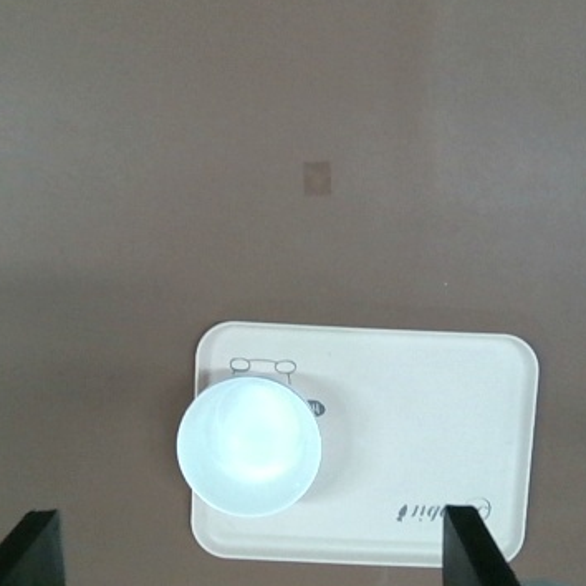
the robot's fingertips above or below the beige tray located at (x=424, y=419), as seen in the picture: below
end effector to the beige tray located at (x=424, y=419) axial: 0.413 meters
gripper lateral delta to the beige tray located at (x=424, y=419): 0.126 meters right
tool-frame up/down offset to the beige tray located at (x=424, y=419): 0.104 meters down
